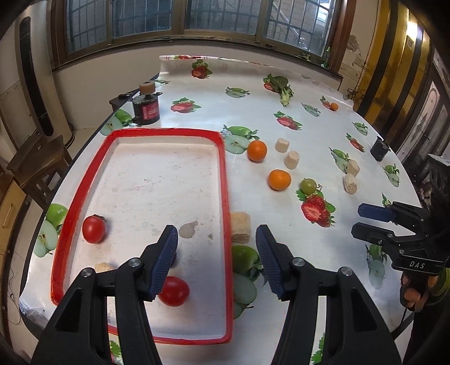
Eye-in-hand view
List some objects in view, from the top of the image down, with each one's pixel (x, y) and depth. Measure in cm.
small black container: [145, 105], 30.7 cm
beige wooden block: [282, 145], 30.7 cm
orange fruit: [256, 150], 27.5 cm
beige wooden block: [291, 161], 28.2 cm
beige wooden block: [352, 167], 29.2 cm
orange fruit: [278, 180], 24.3 cm
red white tray: [143, 181], 24.3 cm
beige wooden block: [350, 185], 26.5 cm
green grape: [308, 186], 25.1 cm
beige wooden block: [240, 225], 19.0 cm
red tomato: [94, 228], 16.3 cm
beige wooden block: [103, 266], 14.2 cm
red tomato: [175, 291], 13.7 cm

